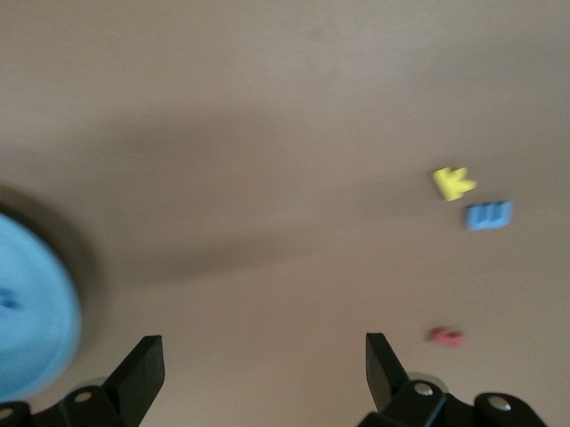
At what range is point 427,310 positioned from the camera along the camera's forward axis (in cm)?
35.3

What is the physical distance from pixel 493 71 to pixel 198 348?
0.363 metres

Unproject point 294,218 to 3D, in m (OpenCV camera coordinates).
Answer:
(0.006, 0.003, 0.304)

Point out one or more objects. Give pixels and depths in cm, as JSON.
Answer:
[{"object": "red letter", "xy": [444, 336], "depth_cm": 36.2}, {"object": "yellow letter", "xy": [454, 183], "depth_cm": 29.9}]

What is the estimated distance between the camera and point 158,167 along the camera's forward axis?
10.92 inches

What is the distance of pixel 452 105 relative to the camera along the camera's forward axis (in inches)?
11.20

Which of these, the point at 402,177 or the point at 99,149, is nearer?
the point at 99,149

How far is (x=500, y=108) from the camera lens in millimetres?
289

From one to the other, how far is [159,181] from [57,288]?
0.131 meters

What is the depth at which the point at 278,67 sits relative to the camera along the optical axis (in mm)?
261

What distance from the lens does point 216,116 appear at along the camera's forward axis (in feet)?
0.883

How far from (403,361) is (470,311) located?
0.291ft

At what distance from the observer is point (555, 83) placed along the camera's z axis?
286 mm

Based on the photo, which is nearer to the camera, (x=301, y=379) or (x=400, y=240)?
(x=400, y=240)

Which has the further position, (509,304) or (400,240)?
(509,304)

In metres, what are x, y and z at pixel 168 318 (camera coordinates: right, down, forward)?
(-0.112, 0.099, 0.326)

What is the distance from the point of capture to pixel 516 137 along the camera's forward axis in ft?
0.981

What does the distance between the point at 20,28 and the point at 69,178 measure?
0.350 feet
